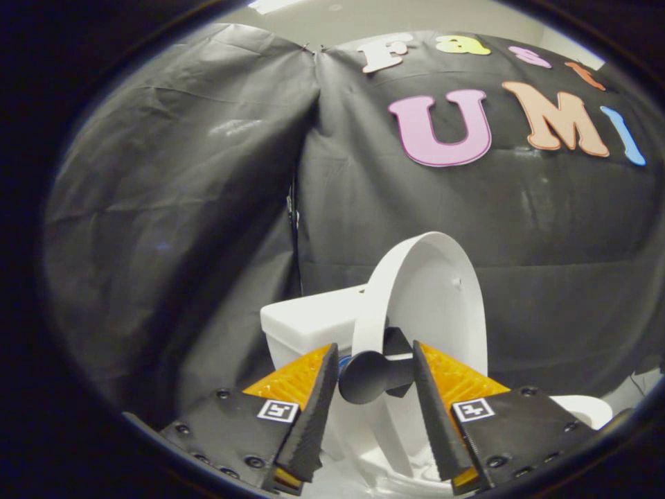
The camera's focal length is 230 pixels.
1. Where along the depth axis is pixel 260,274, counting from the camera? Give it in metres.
It's roughly 0.605 m from the lens.
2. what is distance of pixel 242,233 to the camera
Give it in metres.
Maybe 0.578 m.
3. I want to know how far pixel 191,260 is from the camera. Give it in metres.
0.451 m or so.
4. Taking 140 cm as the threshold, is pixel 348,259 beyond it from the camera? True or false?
false
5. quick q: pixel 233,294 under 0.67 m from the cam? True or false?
true
